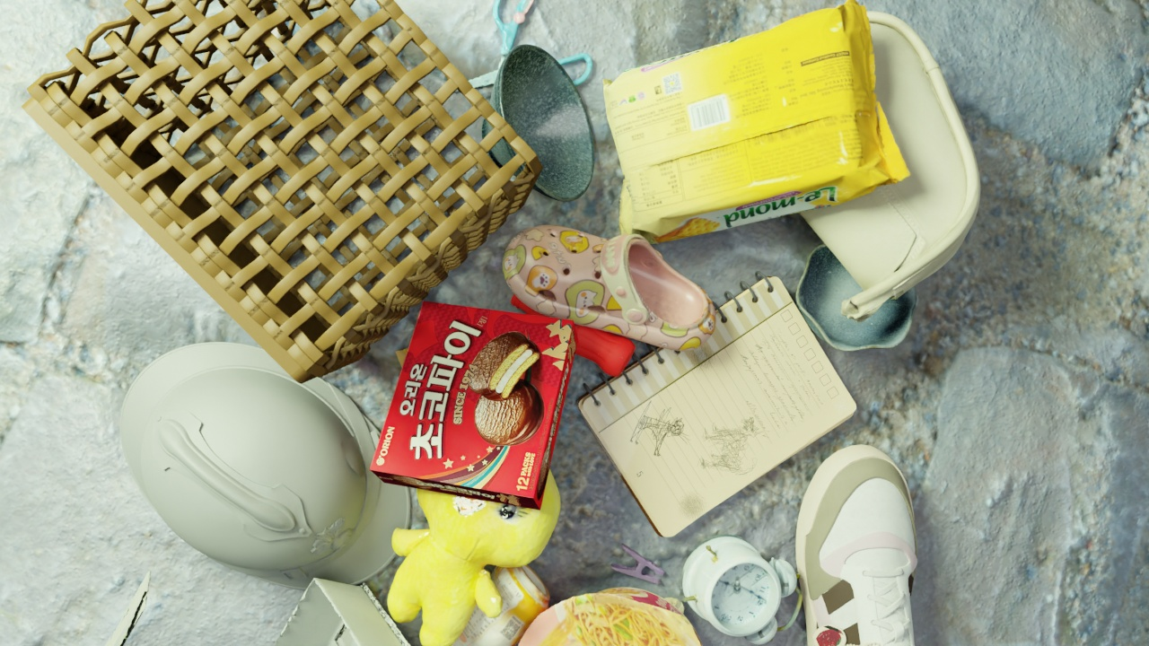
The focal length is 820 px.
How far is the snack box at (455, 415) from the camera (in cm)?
67.8
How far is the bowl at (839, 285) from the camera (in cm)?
76.2
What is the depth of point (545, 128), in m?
0.69
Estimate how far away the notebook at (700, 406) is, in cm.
77.1
